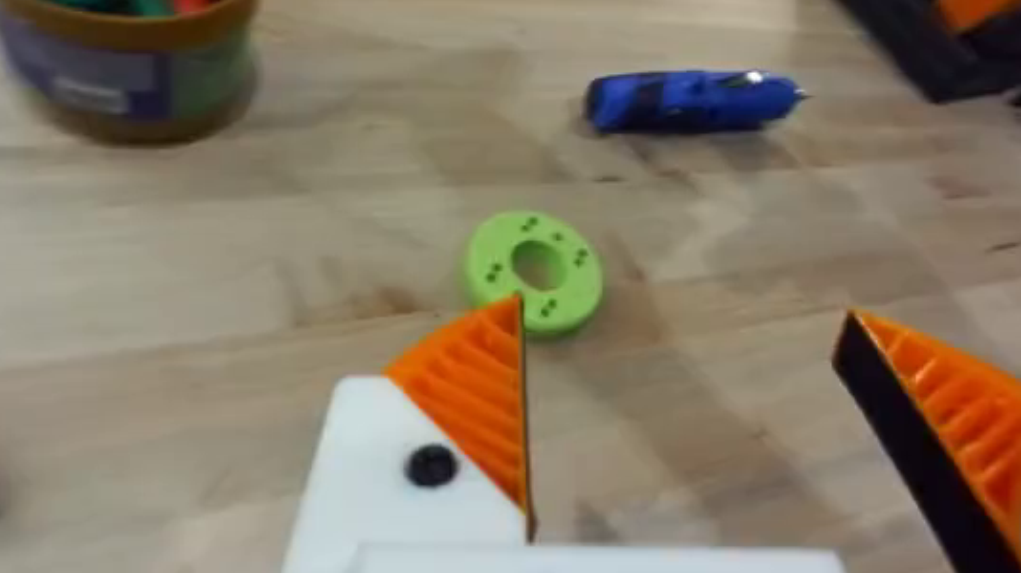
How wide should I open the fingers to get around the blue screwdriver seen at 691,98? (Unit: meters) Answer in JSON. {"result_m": 0.048}
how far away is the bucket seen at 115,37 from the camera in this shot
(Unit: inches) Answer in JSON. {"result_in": 13.1}
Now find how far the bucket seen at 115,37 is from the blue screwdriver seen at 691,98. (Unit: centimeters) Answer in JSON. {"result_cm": 39.8}
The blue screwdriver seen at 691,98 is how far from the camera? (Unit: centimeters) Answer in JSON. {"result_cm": 55.4}
